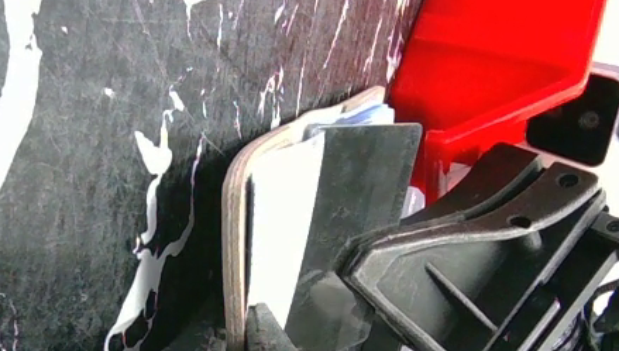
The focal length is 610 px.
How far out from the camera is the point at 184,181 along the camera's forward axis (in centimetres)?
12.0

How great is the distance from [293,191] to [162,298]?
58 mm

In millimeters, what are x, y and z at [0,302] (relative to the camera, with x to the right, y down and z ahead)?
(-42, 17, 77)

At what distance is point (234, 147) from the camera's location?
0.14 meters

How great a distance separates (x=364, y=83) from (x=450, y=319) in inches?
3.92

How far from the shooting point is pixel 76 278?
9.3cm

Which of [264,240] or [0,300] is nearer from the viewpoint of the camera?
[0,300]

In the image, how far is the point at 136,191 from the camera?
0.10 m

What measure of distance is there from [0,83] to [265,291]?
109 millimetres

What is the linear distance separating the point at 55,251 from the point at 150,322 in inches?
1.48

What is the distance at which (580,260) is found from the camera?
269mm

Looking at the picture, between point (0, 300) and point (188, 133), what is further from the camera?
point (188, 133)

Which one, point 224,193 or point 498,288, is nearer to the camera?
point 224,193

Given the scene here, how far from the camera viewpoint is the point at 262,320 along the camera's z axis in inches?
4.79

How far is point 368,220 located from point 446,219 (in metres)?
0.05

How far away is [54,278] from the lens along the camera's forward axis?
0.285 ft

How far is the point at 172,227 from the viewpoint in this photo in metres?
0.12

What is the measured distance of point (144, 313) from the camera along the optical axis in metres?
0.12

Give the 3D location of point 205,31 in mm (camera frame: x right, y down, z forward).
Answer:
(-20, -27, 116)

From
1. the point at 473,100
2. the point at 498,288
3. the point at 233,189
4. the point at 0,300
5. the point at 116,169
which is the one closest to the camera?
the point at 0,300

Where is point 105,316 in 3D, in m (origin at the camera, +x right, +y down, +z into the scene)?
(-0.036, 0.025, 0.103)

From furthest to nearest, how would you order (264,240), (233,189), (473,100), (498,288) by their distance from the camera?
(473,100) > (498,288) > (264,240) > (233,189)

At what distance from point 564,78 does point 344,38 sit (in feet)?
0.41
